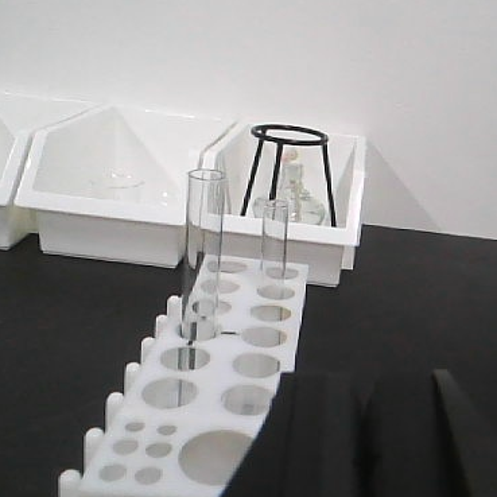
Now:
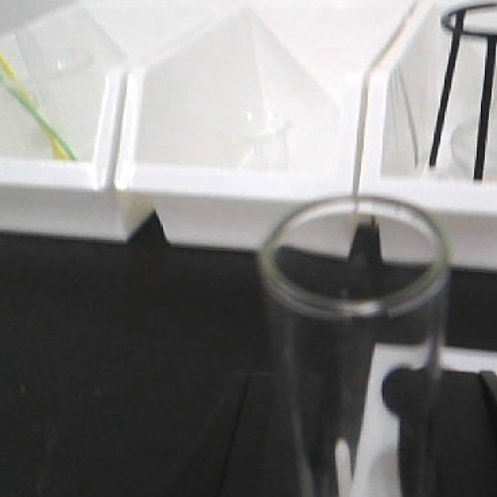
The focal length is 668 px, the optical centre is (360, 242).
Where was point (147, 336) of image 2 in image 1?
[33, 298]
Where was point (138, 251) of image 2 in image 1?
[17, 254]
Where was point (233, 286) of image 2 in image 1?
[94, 278]
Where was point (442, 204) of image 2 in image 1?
[243, 229]
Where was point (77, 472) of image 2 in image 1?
out of view
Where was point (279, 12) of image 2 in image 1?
[138, 114]
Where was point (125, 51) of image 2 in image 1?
[8, 126]
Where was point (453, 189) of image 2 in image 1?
[250, 221]
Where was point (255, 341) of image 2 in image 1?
[112, 304]
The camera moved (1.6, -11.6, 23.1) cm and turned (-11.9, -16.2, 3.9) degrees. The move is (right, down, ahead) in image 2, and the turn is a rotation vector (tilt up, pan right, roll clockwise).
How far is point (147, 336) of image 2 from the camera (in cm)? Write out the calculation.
Same point in image 1: (33, 298)
Lens distortion: small
With the camera's turn undone = (33, 298) rotated by (11.9, 16.2, -3.9) degrees = (243, 173)
Shift in y = 173 - 336 = -163 px
Pixels from centre = 173 - 242 = -69 px
Depth = (focal length × move down - pixels from centre × move ahead) / shift = (668 × (-11.6) - (-69) × 23.1) / (-163) = (-7748.8 - (-1593.9)) / (-163) = -6154.9 / (-163) = 37.8 cm
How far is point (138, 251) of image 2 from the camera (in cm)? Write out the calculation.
Same point in image 1: (17, 254)
Lens distortion: small
With the camera's turn undone = (17, 254) rotated by (11.9, 16.2, -3.9) degrees = (225, 134)
Shift in y = 134 - 251 = -117 px
Pixels from centre = 134 - 242 = -108 px
Depth = (focal length × move down - pixels from centre × move ahead) / shift = (668 × (-11.6) - (-108) × 23.1) / (-117) = (-7748.8 - (-2494.8)) / (-117) = -5254 / (-117) = 44.9 cm
